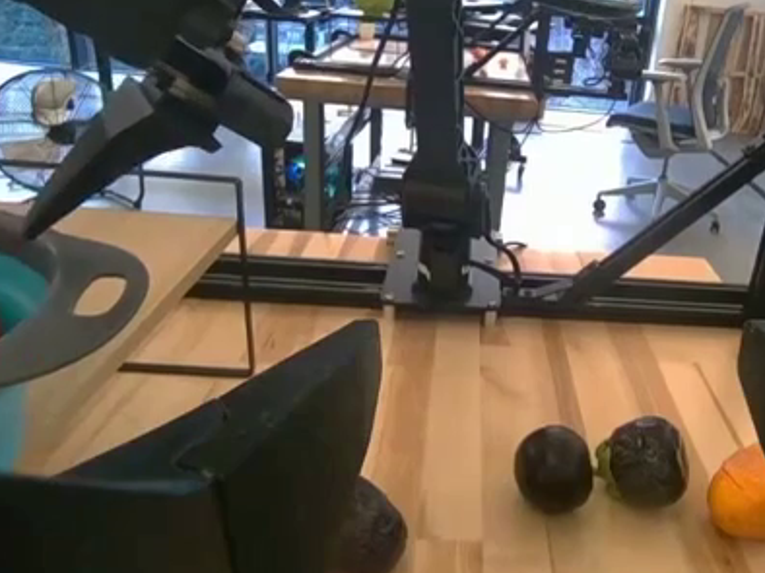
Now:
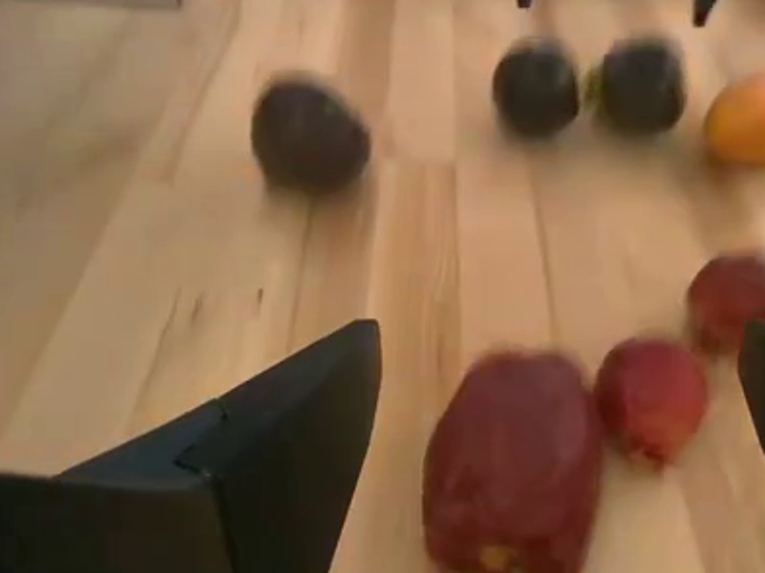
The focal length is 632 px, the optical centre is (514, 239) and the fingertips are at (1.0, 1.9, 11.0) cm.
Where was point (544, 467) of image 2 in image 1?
out of view
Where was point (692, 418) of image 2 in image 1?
out of view
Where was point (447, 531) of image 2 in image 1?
out of view
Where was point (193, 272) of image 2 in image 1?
out of view
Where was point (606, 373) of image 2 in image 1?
out of view
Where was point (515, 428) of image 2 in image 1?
out of view
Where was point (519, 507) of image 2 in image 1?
out of view
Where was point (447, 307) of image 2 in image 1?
out of view
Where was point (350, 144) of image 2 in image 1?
[389, 541]
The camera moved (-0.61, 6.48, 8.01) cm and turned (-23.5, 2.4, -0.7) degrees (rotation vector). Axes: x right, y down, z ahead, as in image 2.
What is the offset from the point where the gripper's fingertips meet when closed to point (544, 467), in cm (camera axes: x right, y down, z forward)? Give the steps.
In image 1: out of view, so can't triangulate
Depth ~ 20.3 cm
Right of the camera = (x - centre x) * depth / focal length = (544 - 514) * 20.3 / 632 = 1.0 cm
Down from the camera = (y - centre y) * depth / focal length = (467 - 239) * 20.3 / 632 = 7.3 cm
From the fingertips = (right, down, depth) - fingertips = (1.0, 7.3, 20.3) - (1.0, 1.9, 11.0) = (0.0, 5.4, 9.3) cm
Between the fingers? no
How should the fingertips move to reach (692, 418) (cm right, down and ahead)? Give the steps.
In image 1: out of view, so can't triangulate
Depth ~ 24.8 cm
Right of the camera = (x - centre x) * depth / focal length = (692 - 514) * 24.8 / 632 = 7.0 cm
Down from the camera = (y - centre y) * depth / focal length = (418 - 239) * 24.8 / 632 = 7.0 cm
From the fingertips = (right, down, depth) - fingertips = (7.0, 7.0, 24.8) - (1.0, 1.9, 11.0) = (6.0, 5.1, 13.8) cm
Between the fingers? no
